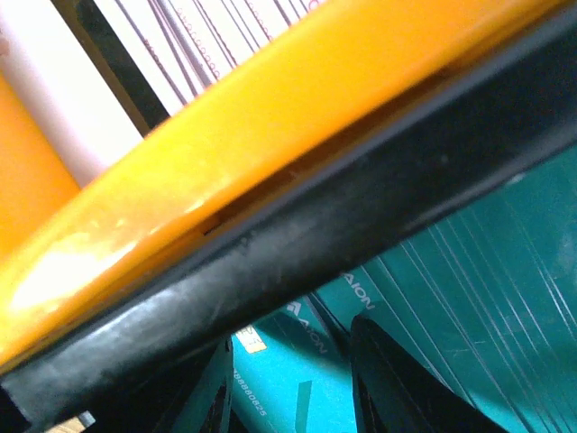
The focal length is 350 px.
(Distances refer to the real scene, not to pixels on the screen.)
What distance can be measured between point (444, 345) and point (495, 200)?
39mm

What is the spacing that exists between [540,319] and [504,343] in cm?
1.0

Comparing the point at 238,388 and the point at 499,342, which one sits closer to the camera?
the point at 499,342

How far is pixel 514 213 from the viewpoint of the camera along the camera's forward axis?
0.079 metres

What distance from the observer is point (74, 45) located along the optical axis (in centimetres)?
9.6

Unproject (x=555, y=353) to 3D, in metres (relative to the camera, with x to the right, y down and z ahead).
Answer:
(0.065, 0.033, 0.085)

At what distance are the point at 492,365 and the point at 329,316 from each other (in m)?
0.043

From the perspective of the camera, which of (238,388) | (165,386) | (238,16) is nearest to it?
(165,386)

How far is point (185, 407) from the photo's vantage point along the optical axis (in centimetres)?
6.1

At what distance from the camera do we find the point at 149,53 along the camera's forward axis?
9.1cm

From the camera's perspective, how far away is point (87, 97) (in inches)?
3.91

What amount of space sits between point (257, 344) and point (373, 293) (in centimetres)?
3.6

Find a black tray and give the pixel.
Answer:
[361,198]

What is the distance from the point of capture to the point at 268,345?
9.8cm

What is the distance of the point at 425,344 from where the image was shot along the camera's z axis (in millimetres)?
90

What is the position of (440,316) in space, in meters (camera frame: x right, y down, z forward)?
(0.038, 0.025, 0.088)

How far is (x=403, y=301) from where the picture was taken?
8.8 cm

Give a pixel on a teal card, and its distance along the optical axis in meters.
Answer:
(279, 370), 0.101 meters
